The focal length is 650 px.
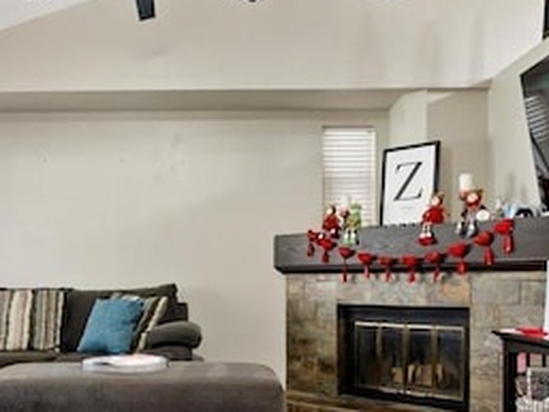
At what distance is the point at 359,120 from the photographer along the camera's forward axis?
5304mm

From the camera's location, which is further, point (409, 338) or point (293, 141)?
point (293, 141)

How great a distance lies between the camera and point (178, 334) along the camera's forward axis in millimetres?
3880

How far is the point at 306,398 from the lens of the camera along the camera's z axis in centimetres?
452

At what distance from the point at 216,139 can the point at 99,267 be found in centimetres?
137

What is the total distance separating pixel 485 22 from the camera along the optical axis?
484 cm

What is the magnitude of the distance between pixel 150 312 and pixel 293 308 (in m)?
1.08

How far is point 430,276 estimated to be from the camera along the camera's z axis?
417 centimetres

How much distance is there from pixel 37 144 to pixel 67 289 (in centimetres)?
123

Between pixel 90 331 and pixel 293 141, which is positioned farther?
pixel 293 141

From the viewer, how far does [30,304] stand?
4.29m

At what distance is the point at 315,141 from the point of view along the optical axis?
5.25 m

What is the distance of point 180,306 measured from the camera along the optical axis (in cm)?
452

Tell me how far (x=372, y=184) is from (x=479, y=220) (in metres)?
1.38

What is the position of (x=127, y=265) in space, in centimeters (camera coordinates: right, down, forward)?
(-117, 48, 499)

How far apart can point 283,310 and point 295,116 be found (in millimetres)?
1526

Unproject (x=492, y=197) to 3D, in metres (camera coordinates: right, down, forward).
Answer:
(1.49, -0.03, 4.81)

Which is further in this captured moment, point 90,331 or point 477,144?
point 477,144

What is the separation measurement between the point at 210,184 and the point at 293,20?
4.38 feet

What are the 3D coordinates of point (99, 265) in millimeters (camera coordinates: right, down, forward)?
(-1387, 474, 4961)

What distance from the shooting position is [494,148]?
15.7 ft
